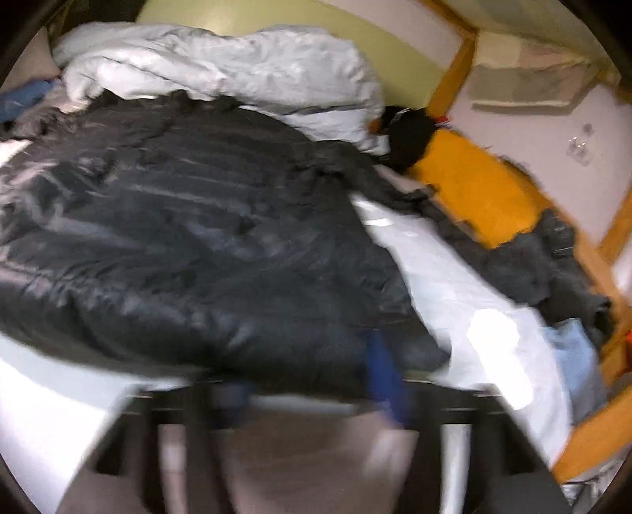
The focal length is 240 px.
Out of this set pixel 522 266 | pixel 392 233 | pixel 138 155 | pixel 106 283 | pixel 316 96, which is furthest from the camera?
pixel 316 96

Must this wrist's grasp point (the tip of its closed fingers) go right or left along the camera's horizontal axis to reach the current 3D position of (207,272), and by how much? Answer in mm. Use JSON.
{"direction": "left", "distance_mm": 63}

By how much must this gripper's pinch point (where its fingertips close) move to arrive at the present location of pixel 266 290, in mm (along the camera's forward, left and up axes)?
(5, 28, 24)

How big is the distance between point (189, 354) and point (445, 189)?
0.74 meters

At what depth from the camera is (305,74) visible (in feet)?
1.51

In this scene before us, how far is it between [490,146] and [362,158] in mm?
722

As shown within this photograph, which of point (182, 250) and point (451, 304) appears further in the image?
point (451, 304)

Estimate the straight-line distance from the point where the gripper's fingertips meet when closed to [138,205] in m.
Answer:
0.15

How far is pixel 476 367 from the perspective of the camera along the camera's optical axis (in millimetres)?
168

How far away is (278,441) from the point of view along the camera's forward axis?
0.09m

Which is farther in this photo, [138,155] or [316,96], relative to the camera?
[316,96]

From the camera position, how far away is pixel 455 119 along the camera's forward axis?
82.8 centimetres

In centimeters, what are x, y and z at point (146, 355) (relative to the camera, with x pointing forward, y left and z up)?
(8.3, 7.4, -3.9)

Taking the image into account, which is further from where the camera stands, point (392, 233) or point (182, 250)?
point (392, 233)

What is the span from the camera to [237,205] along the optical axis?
18.7 centimetres

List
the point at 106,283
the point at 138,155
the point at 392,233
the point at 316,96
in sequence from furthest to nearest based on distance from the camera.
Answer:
the point at 316,96, the point at 392,233, the point at 138,155, the point at 106,283

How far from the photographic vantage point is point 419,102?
87.4cm

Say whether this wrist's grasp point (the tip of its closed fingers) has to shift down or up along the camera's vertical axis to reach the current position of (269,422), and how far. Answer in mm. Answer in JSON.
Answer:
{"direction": "down", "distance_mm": 35}

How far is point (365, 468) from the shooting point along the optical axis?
0.09m

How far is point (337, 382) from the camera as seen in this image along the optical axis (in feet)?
0.36

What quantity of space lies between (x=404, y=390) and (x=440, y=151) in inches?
31.71

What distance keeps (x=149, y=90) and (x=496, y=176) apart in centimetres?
92.8

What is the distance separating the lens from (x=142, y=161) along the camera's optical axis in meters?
0.18

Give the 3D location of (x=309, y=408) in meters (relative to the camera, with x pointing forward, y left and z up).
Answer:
(0.103, 0.002, -0.068)

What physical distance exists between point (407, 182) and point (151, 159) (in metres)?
0.61

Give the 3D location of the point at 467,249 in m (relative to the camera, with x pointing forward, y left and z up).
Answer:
(0.348, -0.257, 0.030)

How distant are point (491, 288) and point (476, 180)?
0.39 metres
